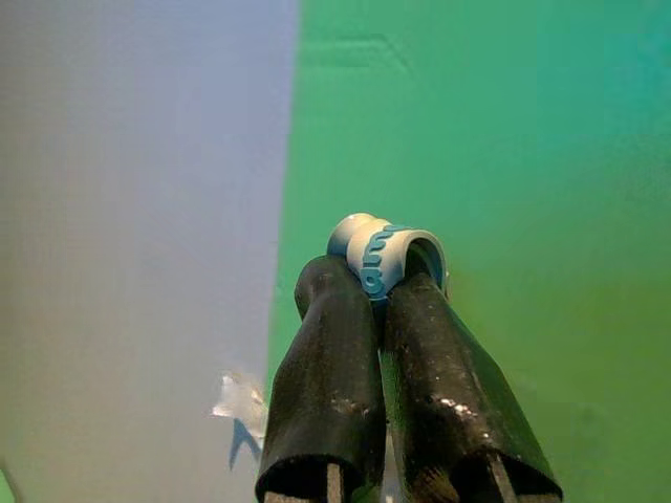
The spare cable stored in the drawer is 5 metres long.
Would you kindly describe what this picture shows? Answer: Two dark gripper fingers are at a small white plastic-looking object with raised blue lettering, above a green and pale grey surface.
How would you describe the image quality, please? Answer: Somewhat soft and grainy
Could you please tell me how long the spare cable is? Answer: The spare cable is 5 metres long.
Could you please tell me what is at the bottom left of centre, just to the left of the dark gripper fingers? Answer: A small, crumpled, translucent whitish scrap
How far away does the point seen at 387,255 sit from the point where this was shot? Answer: approximately 87 millimeters
